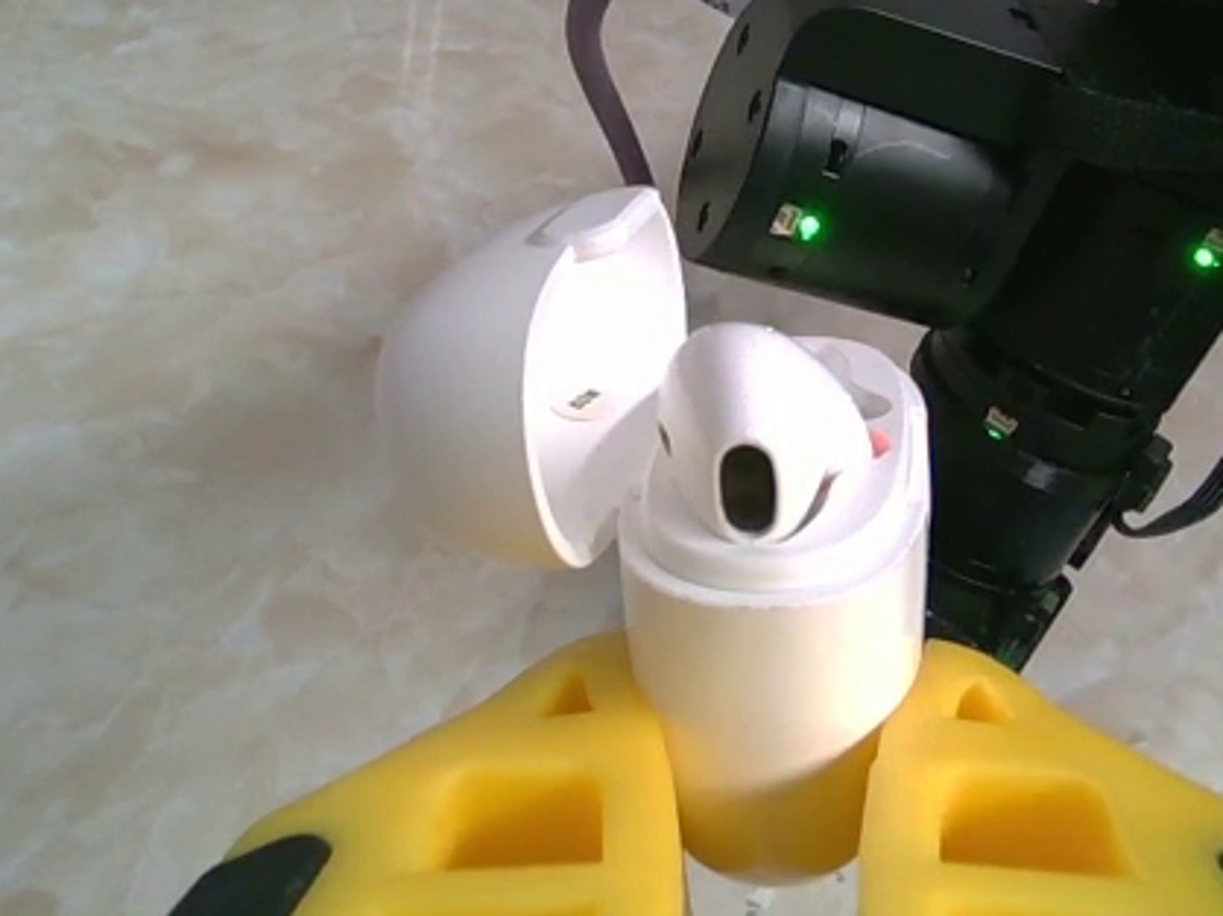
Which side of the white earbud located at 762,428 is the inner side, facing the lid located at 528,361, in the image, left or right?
left
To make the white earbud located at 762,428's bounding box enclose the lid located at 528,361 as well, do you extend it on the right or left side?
left
